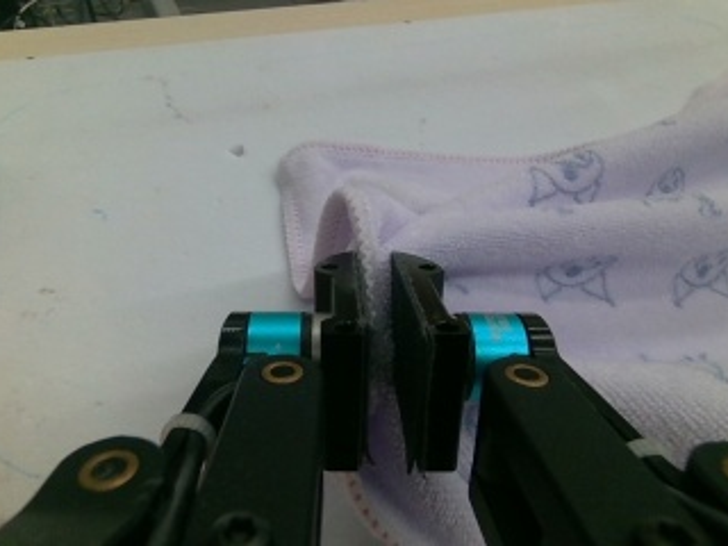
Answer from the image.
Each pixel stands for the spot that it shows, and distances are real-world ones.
Checking: how far is point (85, 174) from point (212, 117)? Reply in plain English. -> As the crow flies, point (85, 174) to point (212, 117) is 2.3 in.
Which is closer to the camera if you compare point (153, 522) and point (58, 151)? Reply in plain English. -> In the depth comparison of point (153, 522) and point (58, 151), the closer one is point (153, 522).
Depth to point (108, 296), please. Reply in plain English. -> Point (108, 296) has a depth from the camera of 5.7 in.
Between point (592, 469) and point (212, 117), which is at greater depth? Reply in plain English. -> Given point (592, 469) and point (212, 117), the farther one from the lens is point (212, 117).
Of point (85, 174) and point (7, 387), which sits deeper in the scene? Reply in plain English. -> From the camera's viewpoint, the farther of point (85, 174) and point (7, 387) is point (85, 174).
